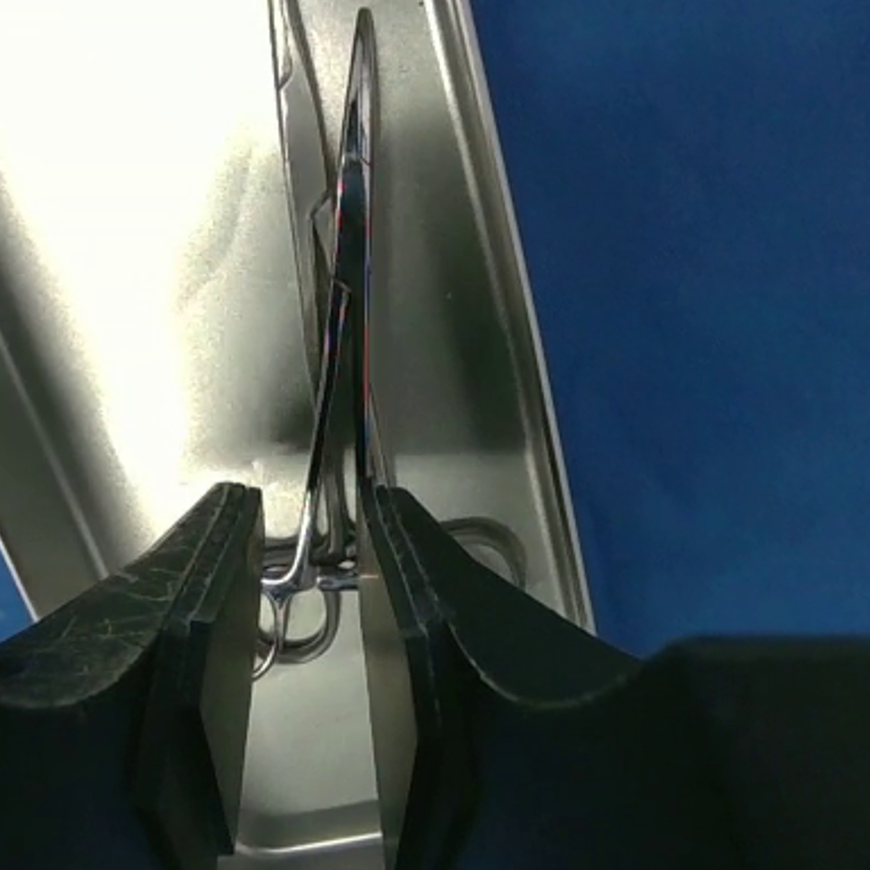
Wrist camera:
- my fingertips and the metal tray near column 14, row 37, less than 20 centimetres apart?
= Yes
